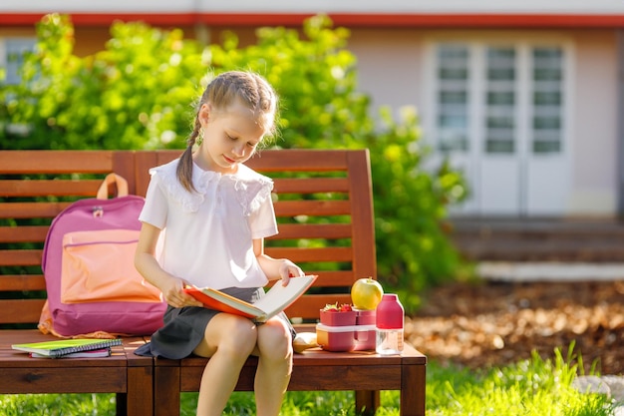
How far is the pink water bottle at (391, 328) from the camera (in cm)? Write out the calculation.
Endpoints: (389, 293), (389, 355)
Real size ≈ 18.8 cm
Apparent size = 355 − 293 = 62 px
Focal length ≈ 1590 px
Depth = focal length × real size ÷ apparent size = 1590 × 18.8 ÷ 62 = 482.1 cm
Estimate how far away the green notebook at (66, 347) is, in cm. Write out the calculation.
Endpoints: (15, 350), (121, 339)
Real size ≈ 32.0 cm
Apparent size = √((121 − 15)² + (350 − 339)²) = 107 px
Depth = focal length × real size ÷ apparent size = 1590 × 32.0 ÷ 107 = 475.5 cm
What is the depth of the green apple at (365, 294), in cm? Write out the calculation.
Endpoints: (369, 277), (369, 310)
Real size ≈ 10.6 cm
Apparent size = 310 − 277 = 33 px
Depth = focal length × real size ÷ apparent size = 1590 × 10.6 ÷ 33 = 510.7 cm
